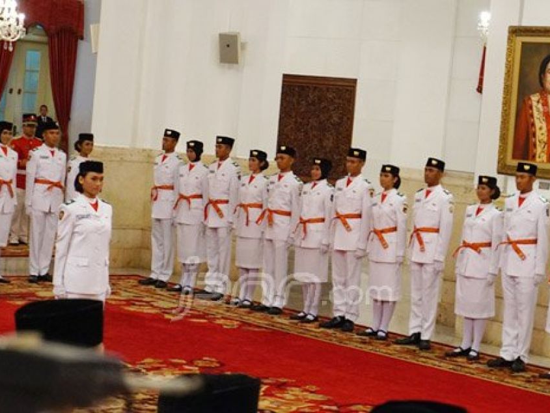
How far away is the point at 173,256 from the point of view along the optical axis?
14588 mm

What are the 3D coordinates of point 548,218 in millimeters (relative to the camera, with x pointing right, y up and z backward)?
(2591, -114, -10918)

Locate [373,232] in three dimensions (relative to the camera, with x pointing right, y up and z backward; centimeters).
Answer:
(104, -28, -1208)

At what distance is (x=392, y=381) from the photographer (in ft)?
31.9

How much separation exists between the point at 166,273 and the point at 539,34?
538cm

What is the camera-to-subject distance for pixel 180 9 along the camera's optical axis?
619 inches

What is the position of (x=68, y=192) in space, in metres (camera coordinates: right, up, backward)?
(-2.59, 0.17, -14.45)

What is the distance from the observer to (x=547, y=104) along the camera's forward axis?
39.0ft

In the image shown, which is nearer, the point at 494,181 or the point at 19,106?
the point at 494,181

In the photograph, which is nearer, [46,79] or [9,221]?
[9,221]

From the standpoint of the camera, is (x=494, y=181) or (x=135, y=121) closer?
(x=494, y=181)

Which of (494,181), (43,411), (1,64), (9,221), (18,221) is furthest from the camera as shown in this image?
(1,64)

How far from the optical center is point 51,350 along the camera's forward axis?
11.2 ft

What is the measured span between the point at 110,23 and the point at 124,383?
40.6ft

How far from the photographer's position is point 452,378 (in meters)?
10.2

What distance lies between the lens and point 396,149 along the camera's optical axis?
16.4m

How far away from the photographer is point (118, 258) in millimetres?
15595

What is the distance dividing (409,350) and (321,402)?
2.86 meters

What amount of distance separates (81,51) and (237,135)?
20.7 ft

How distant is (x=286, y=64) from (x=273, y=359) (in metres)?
9.40

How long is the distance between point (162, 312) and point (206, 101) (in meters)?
4.10

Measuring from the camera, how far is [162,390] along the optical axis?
437cm

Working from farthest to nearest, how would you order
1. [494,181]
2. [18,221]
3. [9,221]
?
[18,221] → [9,221] → [494,181]
